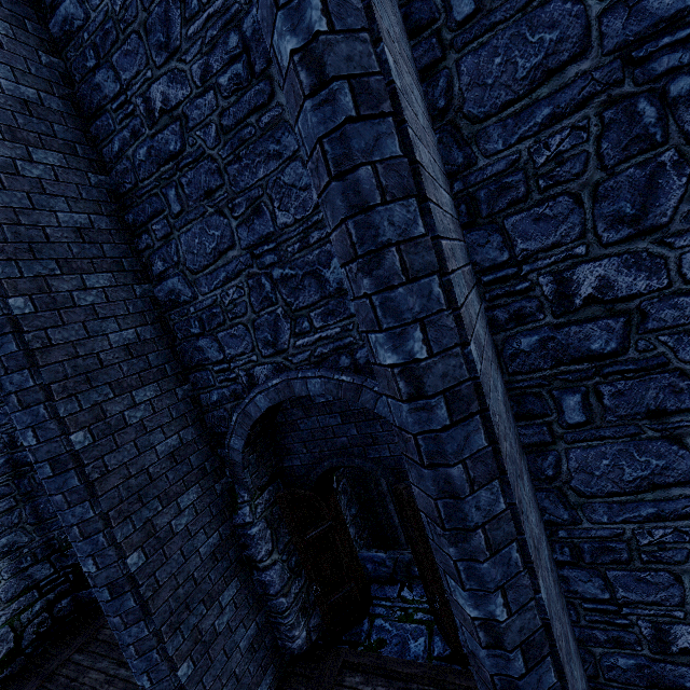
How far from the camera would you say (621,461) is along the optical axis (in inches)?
120

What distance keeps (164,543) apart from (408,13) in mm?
5984

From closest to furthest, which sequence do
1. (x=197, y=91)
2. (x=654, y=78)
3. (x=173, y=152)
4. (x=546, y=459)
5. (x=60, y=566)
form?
(x=654, y=78) → (x=546, y=459) → (x=197, y=91) → (x=173, y=152) → (x=60, y=566)

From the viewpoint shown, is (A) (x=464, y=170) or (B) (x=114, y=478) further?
(B) (x=114, y=478)

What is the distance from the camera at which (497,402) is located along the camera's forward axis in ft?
7.50

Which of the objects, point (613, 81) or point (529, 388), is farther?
point (529, 388)

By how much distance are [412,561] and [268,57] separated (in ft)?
25.4

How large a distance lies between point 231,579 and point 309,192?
5201mm

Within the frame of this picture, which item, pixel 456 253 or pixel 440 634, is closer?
pixel 456 253

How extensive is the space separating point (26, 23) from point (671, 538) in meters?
8.87

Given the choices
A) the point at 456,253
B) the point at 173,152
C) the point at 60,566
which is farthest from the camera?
the point at 60,566

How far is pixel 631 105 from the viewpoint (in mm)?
2469

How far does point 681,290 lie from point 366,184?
8.82 ft

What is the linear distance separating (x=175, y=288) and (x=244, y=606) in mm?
4601

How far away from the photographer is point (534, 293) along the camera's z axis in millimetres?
3002

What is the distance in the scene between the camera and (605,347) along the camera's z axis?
289 cm

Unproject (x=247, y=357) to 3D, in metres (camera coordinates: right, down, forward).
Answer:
(-1.26, 0.16, 4.47)

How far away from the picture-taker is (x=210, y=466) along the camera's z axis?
197 inches

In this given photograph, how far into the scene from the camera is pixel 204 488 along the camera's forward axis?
4824mm

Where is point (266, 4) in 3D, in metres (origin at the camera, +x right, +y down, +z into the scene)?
(-0.36, -1.58, 1.60)

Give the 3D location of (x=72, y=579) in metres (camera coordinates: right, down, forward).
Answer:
(-6.29, 5.42, 7.97)

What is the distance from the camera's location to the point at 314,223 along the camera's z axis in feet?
12.0

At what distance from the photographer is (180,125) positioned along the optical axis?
13.2ft
